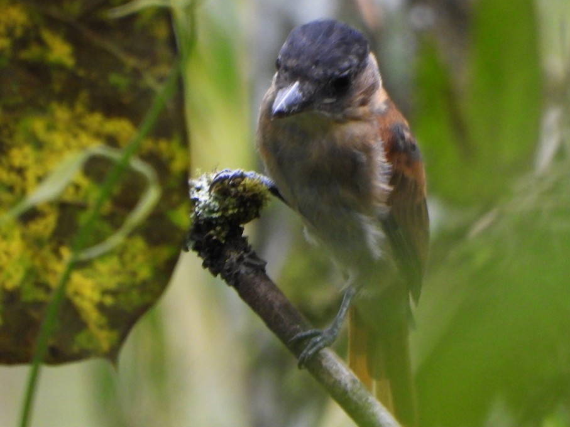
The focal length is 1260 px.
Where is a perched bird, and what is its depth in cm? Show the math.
Position in the image: (350, 194)
Opposite edges: (312, 22), (408, 426)
Span in pixels = √((408 − 312)² + (426 − 22)²) = 415 px
Physical span ≈ 15.1 cm
Depth = focal length × physical span ÷ span in pixels = 1260 × 15.1 ÷ 415 = 45.8 cm
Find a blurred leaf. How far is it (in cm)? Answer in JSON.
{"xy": [491, 81], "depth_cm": 44.4}
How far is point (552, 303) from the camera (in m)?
0.272
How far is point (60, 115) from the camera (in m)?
0.317
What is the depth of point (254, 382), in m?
0.589
